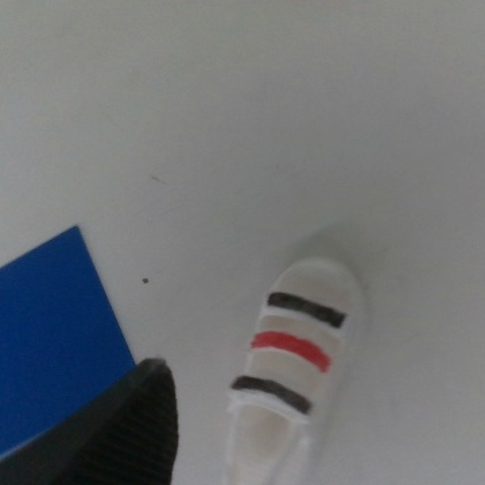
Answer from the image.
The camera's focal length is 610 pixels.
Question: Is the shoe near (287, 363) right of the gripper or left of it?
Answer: left

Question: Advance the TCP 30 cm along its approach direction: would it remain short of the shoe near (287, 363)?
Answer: no

